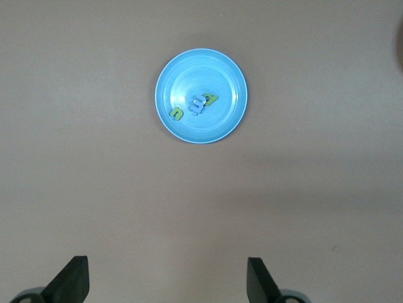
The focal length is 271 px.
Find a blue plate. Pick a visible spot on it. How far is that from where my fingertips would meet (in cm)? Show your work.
Where the fingertips would meet: pixel (167, 272), depth ≈ 16.4 cm
Blue plate: pixel (219, 126), depth ≈ 60.9 cm
Forward = object depth - fingertip depth = 60.9 - 16.4 = 44.5 cm
Right of the fingertips ≈ 8.8 cm
Down from the fingertips ≈ -16.2 cm
Total distance = √(forward² + right² + down²) = √(44.5² + 8.8² + (-16.2)²) = 48.2 cm
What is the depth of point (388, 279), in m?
0.668
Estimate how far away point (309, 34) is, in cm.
57.3
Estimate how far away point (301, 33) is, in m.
0.574
